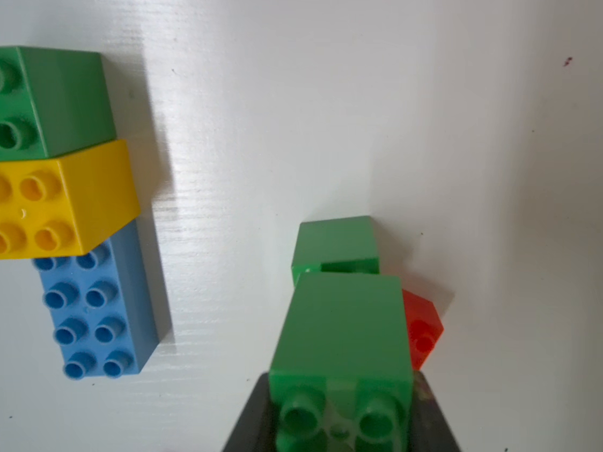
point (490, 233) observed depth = 162 millimeters
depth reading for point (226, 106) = 147 millimeters
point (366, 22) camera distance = 132 millimeters
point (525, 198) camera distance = 155 millimeters
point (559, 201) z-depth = 154 millimeters
